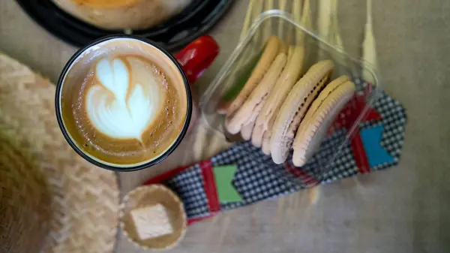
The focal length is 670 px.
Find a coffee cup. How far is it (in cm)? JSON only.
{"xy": [130, 100], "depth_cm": 40.5}
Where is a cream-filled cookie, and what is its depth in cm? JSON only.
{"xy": [277, 98], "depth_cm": 40.0}
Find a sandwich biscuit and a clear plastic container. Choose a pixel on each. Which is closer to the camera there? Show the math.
Sandwich biscuit: at (297, 109), depth ≈ 39.8 cm
Clear plastic container: at (312, 56), depth ≈ 44.1 cm
Depths: 39.8 < 44.1
Closer: sandwich biscuit
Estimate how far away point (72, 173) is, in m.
0.464
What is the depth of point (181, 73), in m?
0.398
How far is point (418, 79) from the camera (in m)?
0.465
